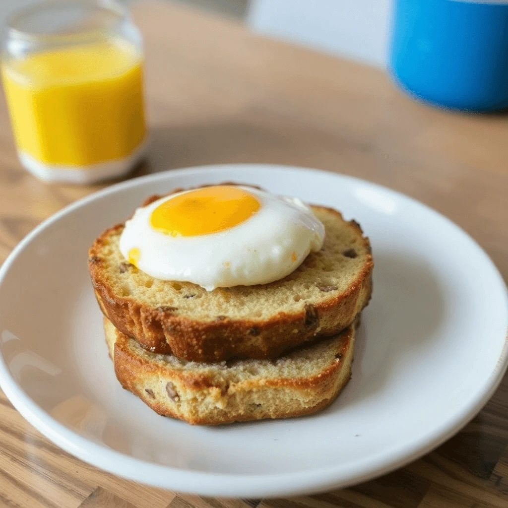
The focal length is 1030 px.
Width of the stack of toast please. A rough figure will do.
I'd say 9 centimeters.
wondering how long the orange egg yolk at (204, 211) is
A rough figure will do.
Best guess, 4 centimeters.
How far is the stack of toast from me, looking through this camera? A rough figure will do.
Roughly 38 centimeters.
If I set the toasted bread slice at (236, 305) beside the fried egg, which one is bigger?
The toasted bread slice wins.
